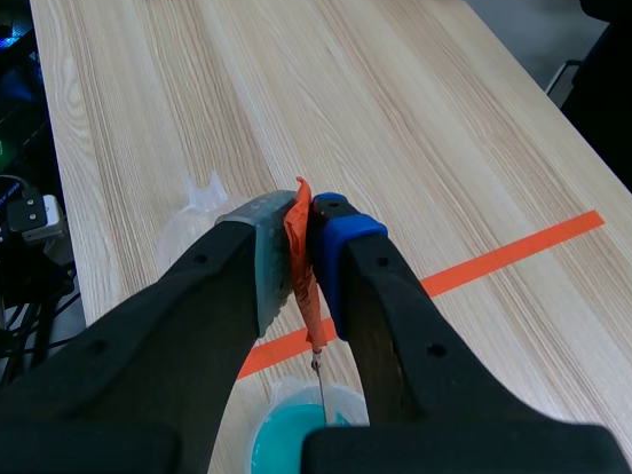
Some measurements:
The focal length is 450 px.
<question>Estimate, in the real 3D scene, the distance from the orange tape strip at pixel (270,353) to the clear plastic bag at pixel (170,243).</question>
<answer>About 14.5 centimeters</answer>
